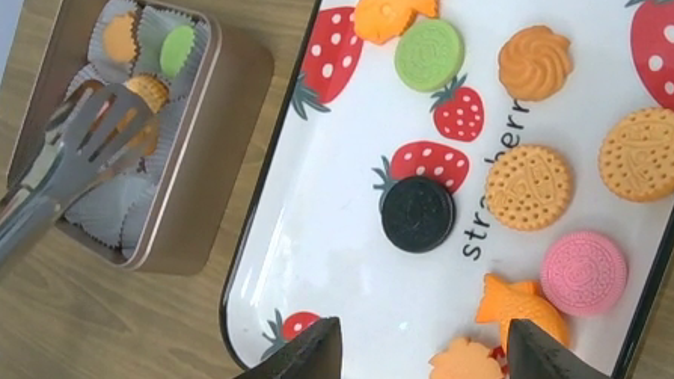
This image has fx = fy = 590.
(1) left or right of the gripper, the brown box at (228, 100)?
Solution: left
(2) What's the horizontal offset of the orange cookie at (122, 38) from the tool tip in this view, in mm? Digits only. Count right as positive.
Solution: -239
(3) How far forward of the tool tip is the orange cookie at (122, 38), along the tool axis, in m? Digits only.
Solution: 0.355
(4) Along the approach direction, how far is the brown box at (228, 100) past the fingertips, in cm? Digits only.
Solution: 26.1
